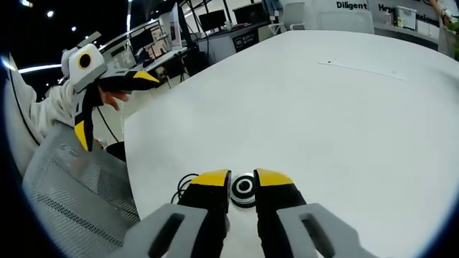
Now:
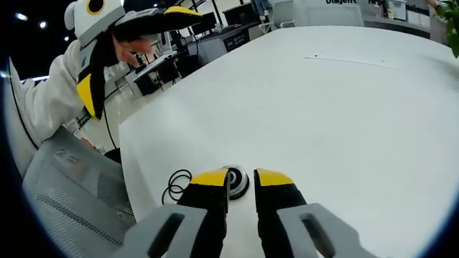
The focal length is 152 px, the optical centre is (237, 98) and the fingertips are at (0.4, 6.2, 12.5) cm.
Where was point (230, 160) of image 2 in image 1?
[235, 166]
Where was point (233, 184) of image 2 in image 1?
[246, 194]
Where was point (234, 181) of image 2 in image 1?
[248, 191]
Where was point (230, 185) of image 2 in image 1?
[243, 195]
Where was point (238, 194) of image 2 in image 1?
[250, 204]
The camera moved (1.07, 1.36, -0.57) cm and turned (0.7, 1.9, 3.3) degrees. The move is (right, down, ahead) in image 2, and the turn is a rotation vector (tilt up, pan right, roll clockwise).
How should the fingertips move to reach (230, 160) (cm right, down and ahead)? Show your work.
Same point in image 1: (235, 166)
Lens distortion: too large to triangulate
Estimated depth ≈ 20.4 cm
Right of the camera ≈ -1.0 cm
Down from the camera ≈ 8.9 cm
From the fingertips = (right, down, depth) - fingertips = (-1.0, 8.9, 20.4) - (0.4, 6.2, 12.5) = (-1.4, 2.7, 7.9) cm
If I closed now, would that point be between the fingertips? no
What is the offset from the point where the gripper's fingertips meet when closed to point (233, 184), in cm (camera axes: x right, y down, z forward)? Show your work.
Same point in image 1: (246, 194)
Lens distortion: too large to triangulate
Estimated depth ≈ 15.0 cm
Right of the camera ≈ -0.4 cm
Down from the camera ≈ 9.6 cm
From the fingertips = (right, down, depth) - fingertips = (-0.4, 9.6, 15.0) - (0.4, 6.2, 12.5) = (-0.8, 3.4, 2.5) cm
If I closed now, would that point be between the fingertips? no
